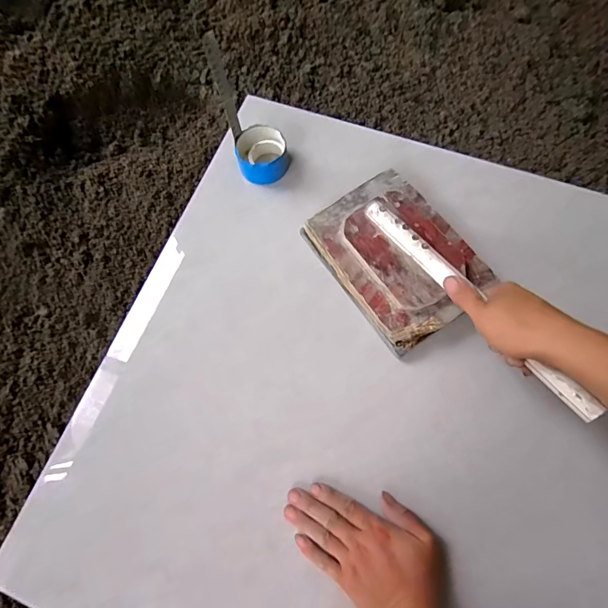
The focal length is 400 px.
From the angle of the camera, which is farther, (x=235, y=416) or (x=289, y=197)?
(x=289, y=197)

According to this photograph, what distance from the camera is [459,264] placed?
483mm

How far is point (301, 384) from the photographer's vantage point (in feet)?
1.75

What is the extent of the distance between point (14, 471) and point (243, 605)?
12.58 inches

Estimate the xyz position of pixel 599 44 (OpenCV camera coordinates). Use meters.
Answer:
(0.476, -0.417, 0.638)

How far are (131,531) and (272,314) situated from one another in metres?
0.31

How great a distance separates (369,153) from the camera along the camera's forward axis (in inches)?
24.11

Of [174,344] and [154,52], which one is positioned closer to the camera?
[174,344]

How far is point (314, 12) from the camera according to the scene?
65.7 cm

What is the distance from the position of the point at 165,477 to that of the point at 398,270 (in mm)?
385

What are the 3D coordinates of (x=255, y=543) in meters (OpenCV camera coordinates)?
(-0.058, 0.287, 0.475)

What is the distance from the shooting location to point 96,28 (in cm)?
68.1

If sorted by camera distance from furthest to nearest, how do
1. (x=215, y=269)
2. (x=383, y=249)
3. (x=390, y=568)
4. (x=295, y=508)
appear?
(x=215, y=269) > (x=383, y=249) > (x=295, y=508) > (x=390, y=568)

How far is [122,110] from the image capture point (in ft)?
2.21

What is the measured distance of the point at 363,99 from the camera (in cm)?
64.4

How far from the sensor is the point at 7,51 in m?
0.65

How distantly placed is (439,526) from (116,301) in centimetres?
49.9

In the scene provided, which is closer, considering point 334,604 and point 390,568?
point 390,568

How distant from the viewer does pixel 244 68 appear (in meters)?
0.66

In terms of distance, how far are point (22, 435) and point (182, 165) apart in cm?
43.1

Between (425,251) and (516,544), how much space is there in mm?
352

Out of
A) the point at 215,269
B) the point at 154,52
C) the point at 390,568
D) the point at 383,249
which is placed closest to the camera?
the point at 390,568

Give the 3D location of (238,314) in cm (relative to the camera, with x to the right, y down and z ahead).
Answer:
(-9.3, 1.5, 56.4)
